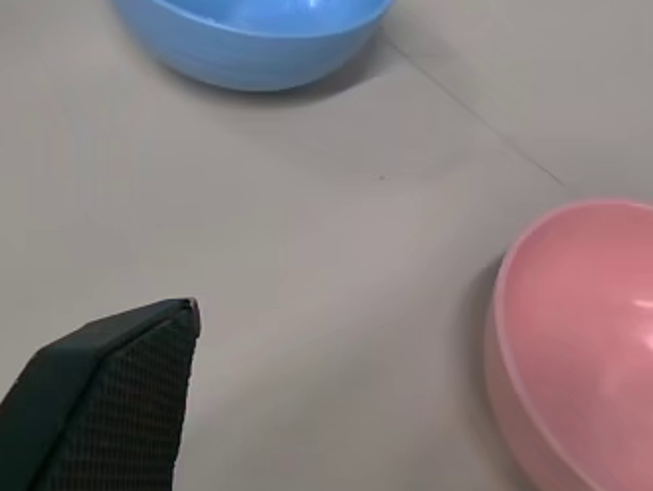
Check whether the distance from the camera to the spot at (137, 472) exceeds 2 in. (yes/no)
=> yes
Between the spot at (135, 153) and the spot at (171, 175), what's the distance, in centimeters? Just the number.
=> 1.7
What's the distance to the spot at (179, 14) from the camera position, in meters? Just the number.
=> 0.296
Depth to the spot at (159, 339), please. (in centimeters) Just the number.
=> 9.0
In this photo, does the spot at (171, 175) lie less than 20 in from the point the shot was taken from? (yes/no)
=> yes
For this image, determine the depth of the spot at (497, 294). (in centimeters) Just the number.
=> 26.4
